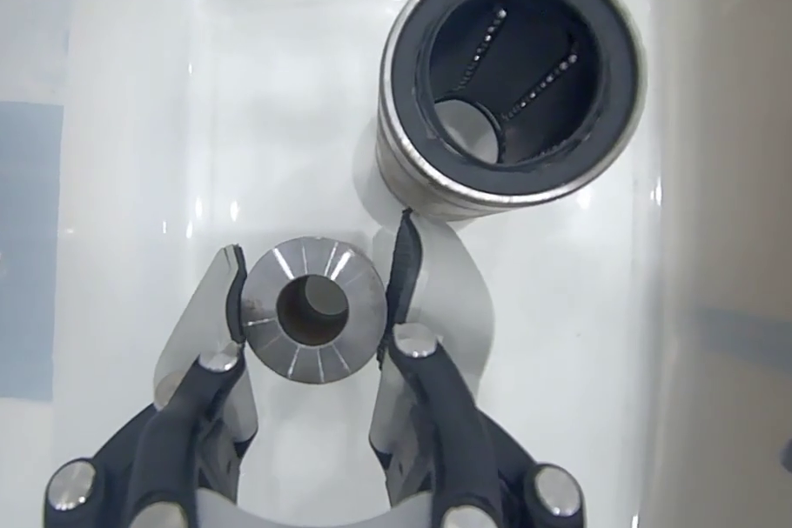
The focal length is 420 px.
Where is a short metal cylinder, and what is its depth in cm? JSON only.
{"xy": [513, 133], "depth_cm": 12.7}
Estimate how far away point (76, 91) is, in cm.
15.9
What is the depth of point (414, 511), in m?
0.061
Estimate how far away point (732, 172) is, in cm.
11.0
